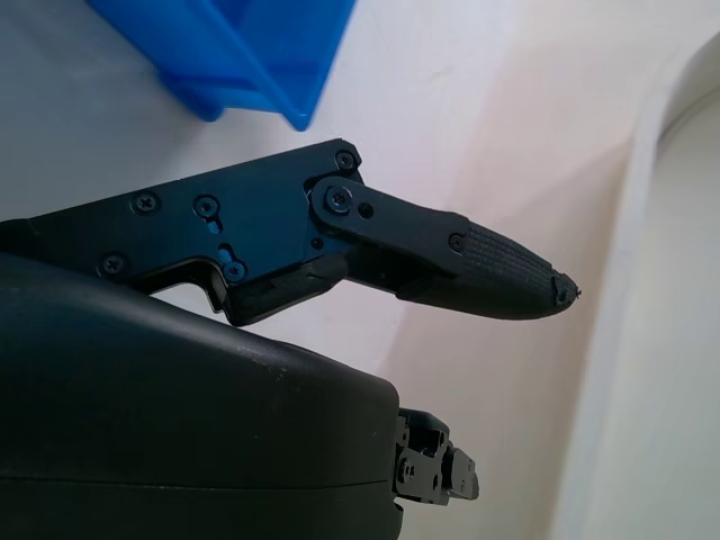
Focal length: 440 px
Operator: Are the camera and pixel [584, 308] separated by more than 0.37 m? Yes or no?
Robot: yes
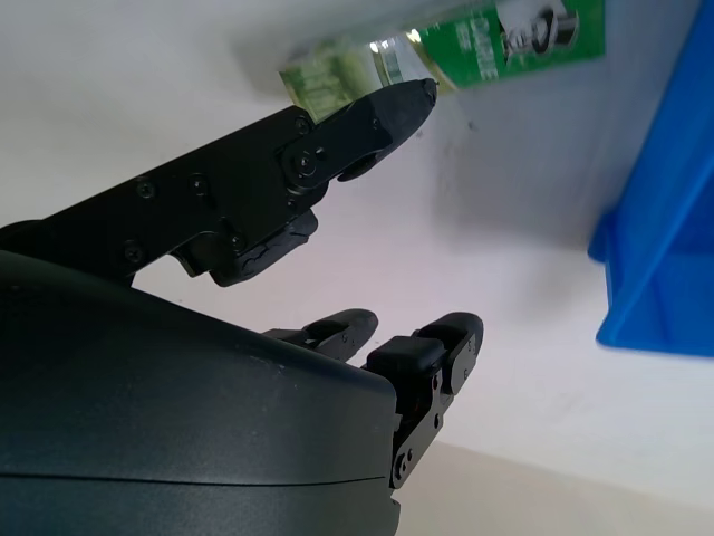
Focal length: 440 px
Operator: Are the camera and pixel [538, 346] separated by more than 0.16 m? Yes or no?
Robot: yes
